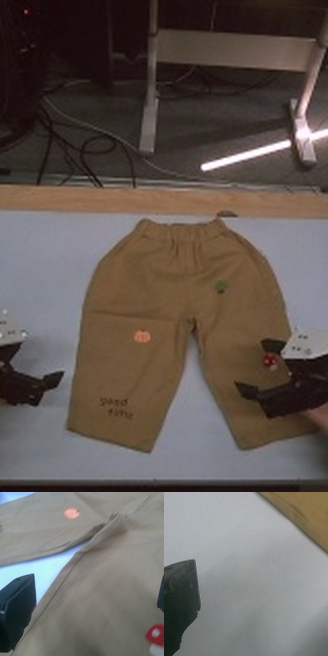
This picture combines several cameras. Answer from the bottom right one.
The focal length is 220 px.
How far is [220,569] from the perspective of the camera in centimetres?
14.2

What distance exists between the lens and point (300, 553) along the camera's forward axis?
14.1cm

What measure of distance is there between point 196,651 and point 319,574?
8.4cm

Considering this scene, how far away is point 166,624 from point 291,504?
12.4 cm

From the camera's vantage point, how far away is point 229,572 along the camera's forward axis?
0.140 metres

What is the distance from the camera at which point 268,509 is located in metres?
0.159

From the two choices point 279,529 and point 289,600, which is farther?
point 279,529

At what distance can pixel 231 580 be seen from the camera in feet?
0.451

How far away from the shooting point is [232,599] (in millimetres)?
132

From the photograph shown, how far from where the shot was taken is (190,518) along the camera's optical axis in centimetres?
16.1

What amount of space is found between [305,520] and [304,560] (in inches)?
1.33

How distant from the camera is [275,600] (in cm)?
12.9

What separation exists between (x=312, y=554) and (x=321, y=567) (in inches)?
0.46

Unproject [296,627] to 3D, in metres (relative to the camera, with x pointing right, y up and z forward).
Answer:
(0.029, -0.031, 0.122)

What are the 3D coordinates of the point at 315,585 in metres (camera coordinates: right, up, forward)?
(0.044, -0.008, 0.131)

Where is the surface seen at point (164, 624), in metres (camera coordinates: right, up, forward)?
(-0.025, -0.016, 0.073)

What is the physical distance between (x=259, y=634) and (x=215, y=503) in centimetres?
10.1

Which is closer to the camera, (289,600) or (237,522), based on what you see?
(289,600)

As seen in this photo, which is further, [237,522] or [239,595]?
[237,522]

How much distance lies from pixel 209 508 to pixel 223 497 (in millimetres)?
14

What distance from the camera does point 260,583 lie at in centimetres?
13.5
